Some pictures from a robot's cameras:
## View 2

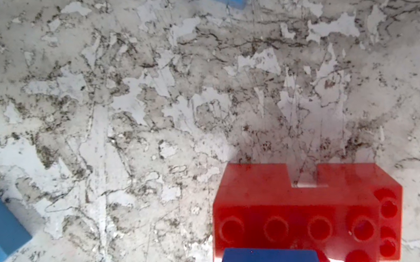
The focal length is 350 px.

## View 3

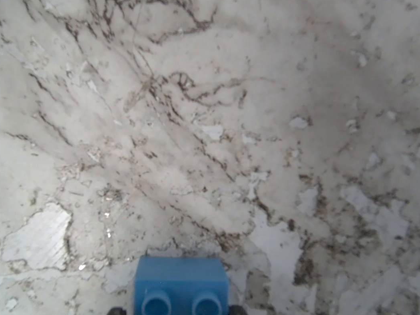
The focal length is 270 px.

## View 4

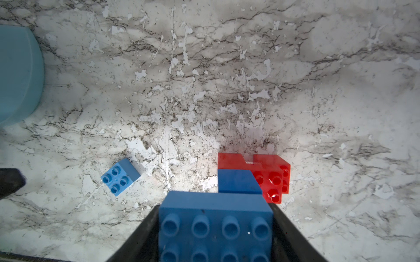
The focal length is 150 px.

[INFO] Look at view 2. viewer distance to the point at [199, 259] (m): 0.201
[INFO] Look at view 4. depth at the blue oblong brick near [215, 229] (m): 0.069
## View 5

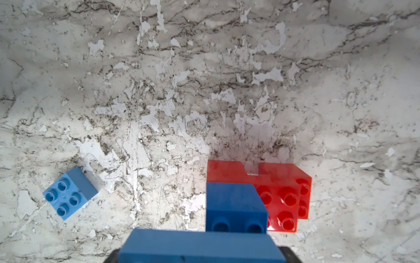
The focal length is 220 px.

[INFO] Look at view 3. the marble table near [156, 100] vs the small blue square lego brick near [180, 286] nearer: small blue square lego brick
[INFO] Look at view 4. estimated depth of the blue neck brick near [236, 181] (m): 0.112
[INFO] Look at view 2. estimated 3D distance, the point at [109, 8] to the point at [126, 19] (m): 0.010
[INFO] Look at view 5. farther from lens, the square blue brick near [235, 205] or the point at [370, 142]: point at [370, 142]
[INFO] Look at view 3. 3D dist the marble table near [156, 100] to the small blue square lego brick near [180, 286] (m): 0.063
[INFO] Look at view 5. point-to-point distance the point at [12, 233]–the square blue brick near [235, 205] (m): 0.256
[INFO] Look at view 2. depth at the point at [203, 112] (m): 0.189
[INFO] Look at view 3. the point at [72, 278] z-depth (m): 0.098
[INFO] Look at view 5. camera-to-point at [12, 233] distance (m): 0.213
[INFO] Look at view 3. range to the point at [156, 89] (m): 0.103
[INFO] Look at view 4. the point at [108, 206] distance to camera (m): 0.217
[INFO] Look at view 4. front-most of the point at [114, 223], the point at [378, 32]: point at [378, 32]
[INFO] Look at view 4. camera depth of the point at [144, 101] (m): 0.195
